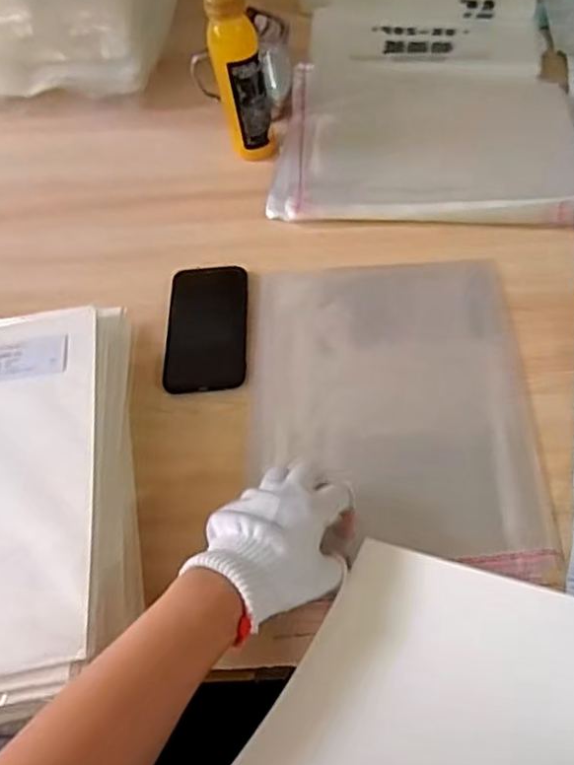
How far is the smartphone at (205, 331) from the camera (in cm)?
64.6
